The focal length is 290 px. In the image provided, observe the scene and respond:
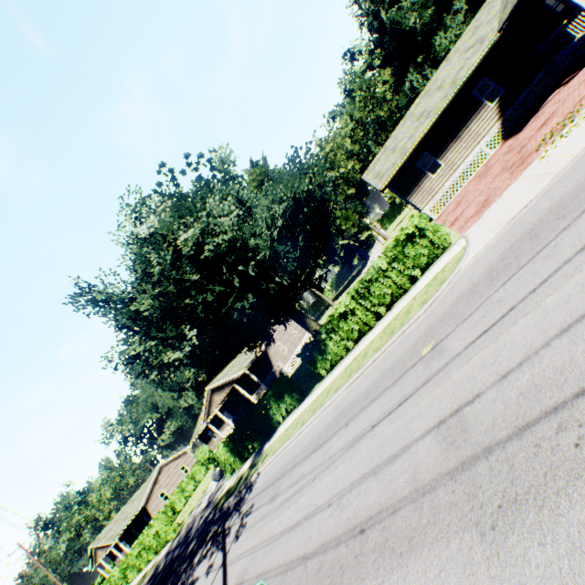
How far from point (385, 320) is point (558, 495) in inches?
423

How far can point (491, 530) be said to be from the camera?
3.44 m

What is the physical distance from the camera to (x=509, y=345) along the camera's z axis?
5.30 metres

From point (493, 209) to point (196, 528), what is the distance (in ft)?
81.7

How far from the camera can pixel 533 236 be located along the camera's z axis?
23.7 feet

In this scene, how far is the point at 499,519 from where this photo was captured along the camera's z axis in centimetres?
344

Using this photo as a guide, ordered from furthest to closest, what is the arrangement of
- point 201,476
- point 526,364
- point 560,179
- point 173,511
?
point 201,476
point 173,511
point 560,179
point 526,364

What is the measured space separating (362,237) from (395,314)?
110ft

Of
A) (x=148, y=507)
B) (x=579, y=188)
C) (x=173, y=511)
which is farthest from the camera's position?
(x=148, y=507)

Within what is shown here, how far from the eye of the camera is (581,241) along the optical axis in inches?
217

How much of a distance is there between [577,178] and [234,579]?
47.8 ft

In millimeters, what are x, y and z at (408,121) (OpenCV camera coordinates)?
(9043, -13403, 22875)

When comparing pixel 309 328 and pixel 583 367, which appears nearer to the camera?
pixel 583 367

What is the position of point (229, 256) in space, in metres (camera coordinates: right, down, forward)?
(-2.64, -1.52, 12.32)

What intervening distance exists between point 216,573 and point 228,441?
33.8 feet

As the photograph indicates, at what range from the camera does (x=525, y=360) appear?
15.6ft

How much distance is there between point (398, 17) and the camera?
45000 mm

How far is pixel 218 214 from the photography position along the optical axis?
568 inches

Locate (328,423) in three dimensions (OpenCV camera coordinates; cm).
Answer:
(136, 496, 1105)

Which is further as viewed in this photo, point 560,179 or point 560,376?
point 560,179

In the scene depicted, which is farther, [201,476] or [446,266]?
[201,476]

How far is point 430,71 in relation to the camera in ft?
151

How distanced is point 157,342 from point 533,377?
1309 centimetres
